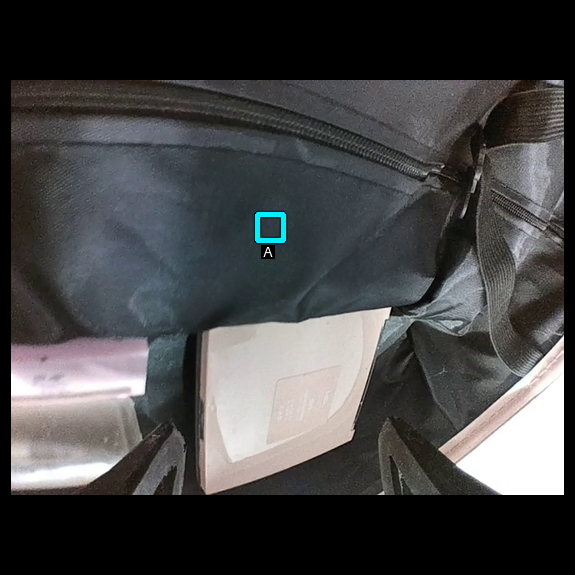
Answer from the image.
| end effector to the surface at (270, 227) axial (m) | 0.013 |
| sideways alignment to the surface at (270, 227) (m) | left 0.003 |
